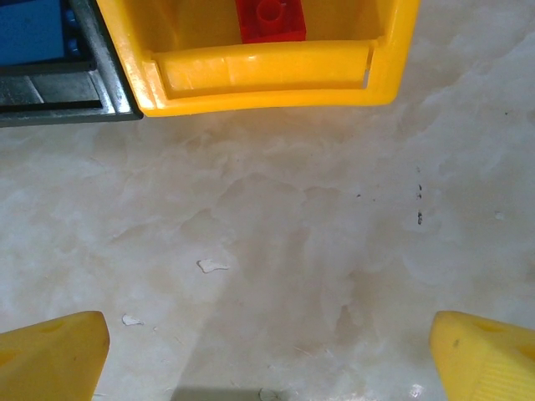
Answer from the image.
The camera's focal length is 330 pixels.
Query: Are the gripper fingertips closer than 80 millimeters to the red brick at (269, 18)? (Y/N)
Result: N
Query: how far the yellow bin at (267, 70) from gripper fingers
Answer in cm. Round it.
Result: About 11 centimeters straight-line.
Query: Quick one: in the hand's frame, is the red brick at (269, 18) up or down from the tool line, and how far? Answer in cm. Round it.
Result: It's 8 centimeters up.
